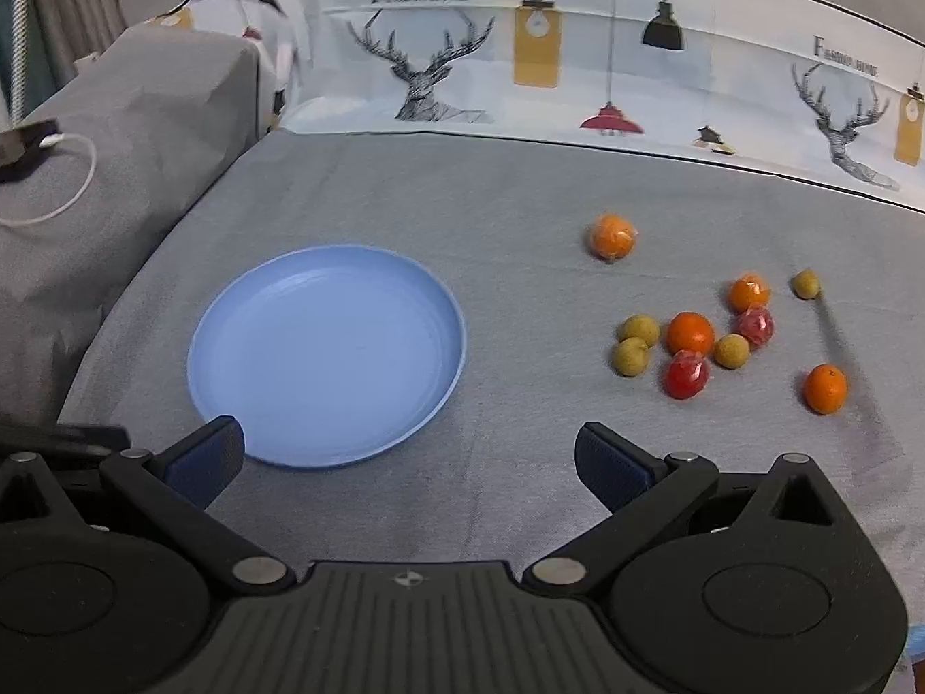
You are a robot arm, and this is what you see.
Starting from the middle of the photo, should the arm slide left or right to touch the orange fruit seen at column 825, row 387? Right
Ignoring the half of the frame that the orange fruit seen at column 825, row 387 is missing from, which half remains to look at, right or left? Right
